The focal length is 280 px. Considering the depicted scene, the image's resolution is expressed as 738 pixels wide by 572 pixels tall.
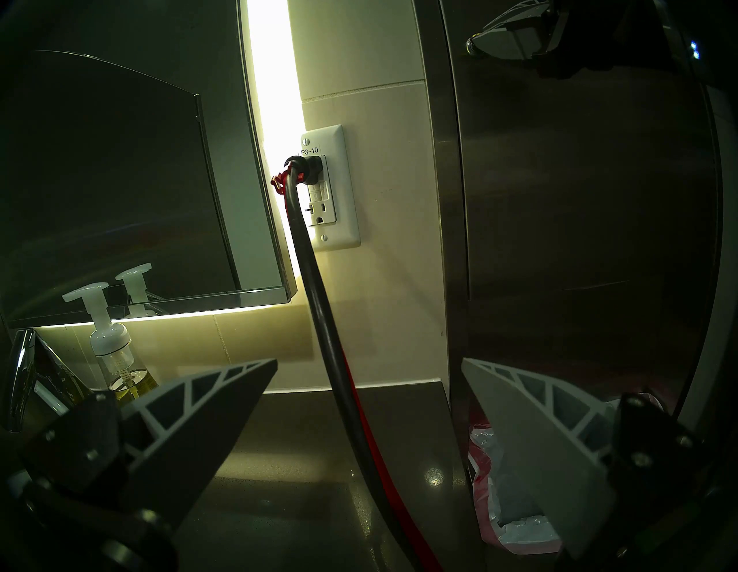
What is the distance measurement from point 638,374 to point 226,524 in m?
0.556

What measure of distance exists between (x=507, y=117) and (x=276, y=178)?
22.4 centimetres

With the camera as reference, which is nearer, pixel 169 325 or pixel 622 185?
pixel 622 185

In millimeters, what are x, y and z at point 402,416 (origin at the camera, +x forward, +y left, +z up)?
(302, -38, -142)

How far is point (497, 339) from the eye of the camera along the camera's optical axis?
32.5 cm

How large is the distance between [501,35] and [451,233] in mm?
179

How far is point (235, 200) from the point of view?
23.8 cm

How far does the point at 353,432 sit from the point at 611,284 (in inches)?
13.89

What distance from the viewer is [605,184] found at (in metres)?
0.260

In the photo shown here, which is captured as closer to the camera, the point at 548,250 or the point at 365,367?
the point at 548,250

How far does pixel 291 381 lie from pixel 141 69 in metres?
0.390

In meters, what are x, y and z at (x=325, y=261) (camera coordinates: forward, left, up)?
(0.309, 0.047, 0.028)

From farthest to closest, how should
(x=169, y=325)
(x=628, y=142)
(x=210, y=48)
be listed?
(x=169, y=325) → (x=628, y=142) → (x=210, y=48)

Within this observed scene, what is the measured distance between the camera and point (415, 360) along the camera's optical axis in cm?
34.1

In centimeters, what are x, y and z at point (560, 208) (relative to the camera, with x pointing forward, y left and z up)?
(27.3, -20.2, 8.3)

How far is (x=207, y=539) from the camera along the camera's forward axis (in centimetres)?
18.5

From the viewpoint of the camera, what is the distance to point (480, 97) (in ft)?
0.800

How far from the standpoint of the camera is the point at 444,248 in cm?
29.1

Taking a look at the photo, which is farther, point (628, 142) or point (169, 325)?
point (169, 325)

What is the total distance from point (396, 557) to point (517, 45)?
1.290 feet

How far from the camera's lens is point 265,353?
1.156ft

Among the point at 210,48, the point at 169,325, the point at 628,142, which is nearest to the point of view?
the point at 210,48

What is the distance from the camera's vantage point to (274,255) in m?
0.249
